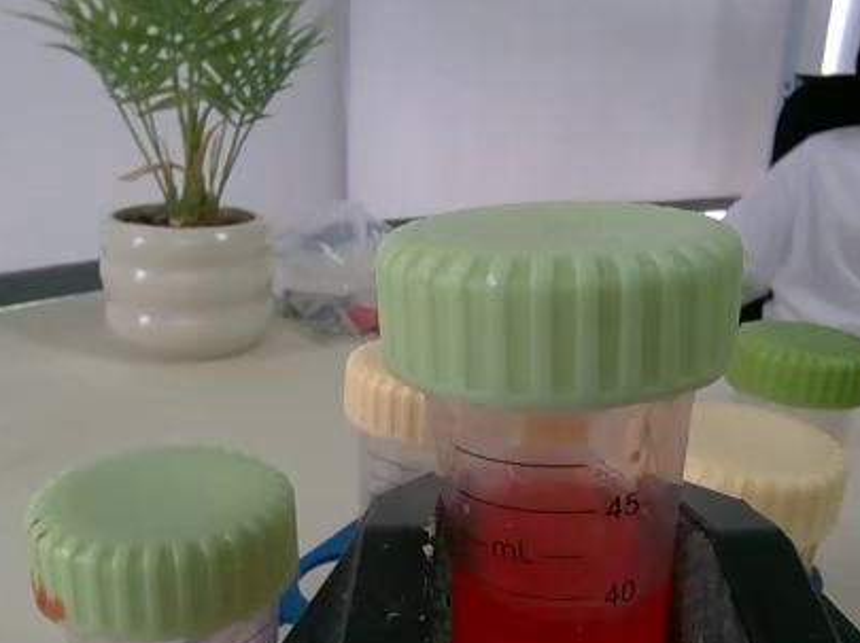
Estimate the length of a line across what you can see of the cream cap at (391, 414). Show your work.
True span ≈ 2.2 cm
Opposite edges: (348, 361), (417, 447)
Span in the image = √((417 - 348)² + (447 - 361)²) = 110 px
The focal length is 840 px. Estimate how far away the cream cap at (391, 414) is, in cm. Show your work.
Depth = focal length × true span / span in the image = 840 × 2.2 / 110 = 16.8 cm
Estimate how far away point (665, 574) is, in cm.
8.6
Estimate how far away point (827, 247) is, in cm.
100.0
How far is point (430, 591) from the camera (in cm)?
7.5
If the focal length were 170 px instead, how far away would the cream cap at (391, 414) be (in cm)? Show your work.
Depth = focal length × true span / span in the image = 170 × 2.2 / 110 = 3.4 cm
